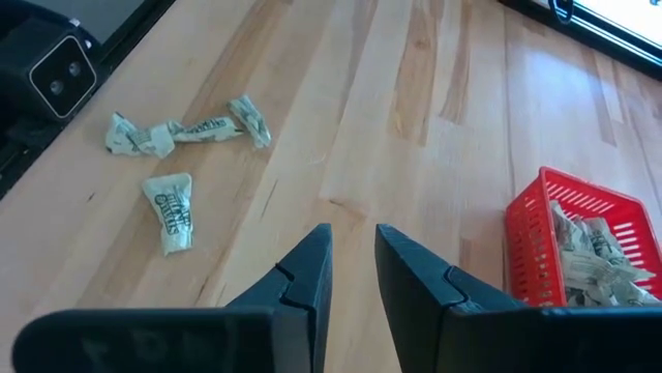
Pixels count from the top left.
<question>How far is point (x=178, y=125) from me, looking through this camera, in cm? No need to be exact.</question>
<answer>25 cm.</answer>
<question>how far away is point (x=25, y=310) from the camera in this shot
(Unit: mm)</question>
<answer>184 mm.</answer>
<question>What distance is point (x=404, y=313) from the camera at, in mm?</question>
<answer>81 mm.</answer>
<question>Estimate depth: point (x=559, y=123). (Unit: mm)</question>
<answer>410 mm.</answer>
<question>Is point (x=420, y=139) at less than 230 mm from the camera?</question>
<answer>No.</answer>
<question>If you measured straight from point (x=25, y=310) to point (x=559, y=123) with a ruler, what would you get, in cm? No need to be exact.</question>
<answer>52 cm.</answer>
